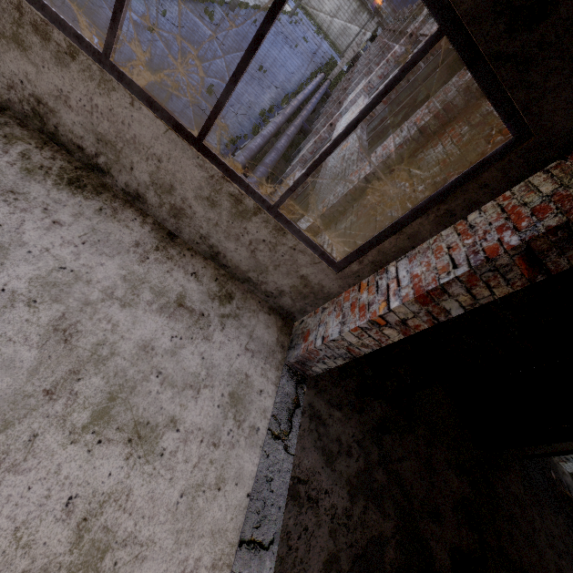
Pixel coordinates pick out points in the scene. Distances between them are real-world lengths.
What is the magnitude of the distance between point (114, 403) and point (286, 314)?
1732 mm

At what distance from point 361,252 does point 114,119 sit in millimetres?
2096

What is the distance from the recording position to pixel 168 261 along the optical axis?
2483 mm

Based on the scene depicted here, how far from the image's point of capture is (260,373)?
2536 mm

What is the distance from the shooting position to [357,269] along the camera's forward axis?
2.51 meters

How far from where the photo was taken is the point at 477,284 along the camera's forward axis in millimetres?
1768

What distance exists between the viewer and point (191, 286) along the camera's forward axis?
251cm

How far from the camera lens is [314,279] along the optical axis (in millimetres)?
2679

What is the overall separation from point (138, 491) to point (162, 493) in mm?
134

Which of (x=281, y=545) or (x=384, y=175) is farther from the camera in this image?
(x=384, y=175)

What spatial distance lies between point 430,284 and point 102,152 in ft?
8.61

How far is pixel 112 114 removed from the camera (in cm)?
208

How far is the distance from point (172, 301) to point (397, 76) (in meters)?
2.11

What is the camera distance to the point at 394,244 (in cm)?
228

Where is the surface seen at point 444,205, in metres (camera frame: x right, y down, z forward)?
(1.08, -0.56, 2.01)

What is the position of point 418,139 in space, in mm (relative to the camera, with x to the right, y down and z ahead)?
(1511, -1677, 3334)

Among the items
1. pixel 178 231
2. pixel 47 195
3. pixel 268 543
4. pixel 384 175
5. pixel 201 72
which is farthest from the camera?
pixel 201 72

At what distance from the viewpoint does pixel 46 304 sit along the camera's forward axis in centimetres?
176

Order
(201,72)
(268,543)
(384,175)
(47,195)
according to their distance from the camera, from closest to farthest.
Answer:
(268,543)
(47,195)
(384,175)
(201,72)

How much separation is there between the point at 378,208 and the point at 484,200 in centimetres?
141

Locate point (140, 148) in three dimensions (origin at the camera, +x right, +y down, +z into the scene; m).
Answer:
(-1.10, -1.04, 2.20)

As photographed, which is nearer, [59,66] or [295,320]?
[59,66]

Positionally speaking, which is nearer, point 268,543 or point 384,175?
point 268,543
